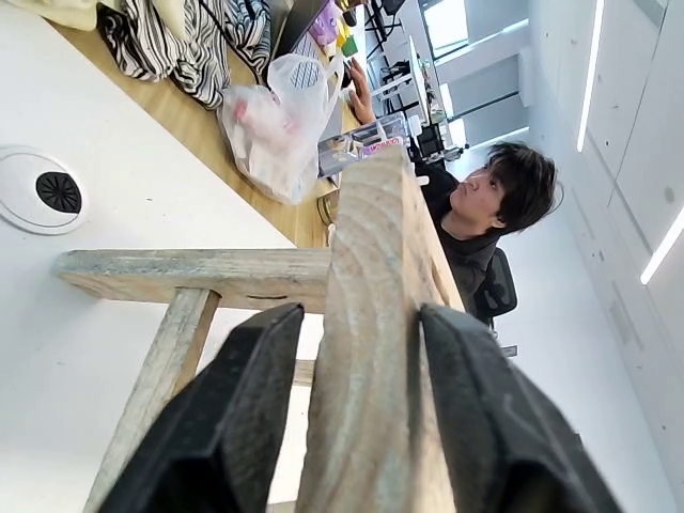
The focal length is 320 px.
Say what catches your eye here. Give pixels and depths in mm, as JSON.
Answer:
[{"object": "crossbar", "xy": [203, 274], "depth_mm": 143}]

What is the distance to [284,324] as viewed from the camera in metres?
0.084

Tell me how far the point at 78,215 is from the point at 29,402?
12.4 cm

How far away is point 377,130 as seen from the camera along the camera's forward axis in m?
0.712

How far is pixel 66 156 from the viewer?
0.746 ft

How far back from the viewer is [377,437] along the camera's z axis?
0.079m

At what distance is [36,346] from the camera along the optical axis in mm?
192

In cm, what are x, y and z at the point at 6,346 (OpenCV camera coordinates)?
(-19.4, 3.7, 17.9)

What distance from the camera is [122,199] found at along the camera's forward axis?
10.13 inches

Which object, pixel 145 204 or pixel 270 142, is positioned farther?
pixel 270 142

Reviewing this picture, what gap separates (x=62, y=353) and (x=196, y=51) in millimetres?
338

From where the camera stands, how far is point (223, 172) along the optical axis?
0.385m

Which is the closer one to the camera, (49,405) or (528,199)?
(49,405)

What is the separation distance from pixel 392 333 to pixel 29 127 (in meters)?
0.278

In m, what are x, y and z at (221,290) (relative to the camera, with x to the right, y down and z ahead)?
(-0.060, 0.004, 0.149)

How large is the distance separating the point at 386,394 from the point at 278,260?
3.00 inches

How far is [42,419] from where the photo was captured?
186mm

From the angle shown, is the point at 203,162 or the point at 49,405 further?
the point at 203,162
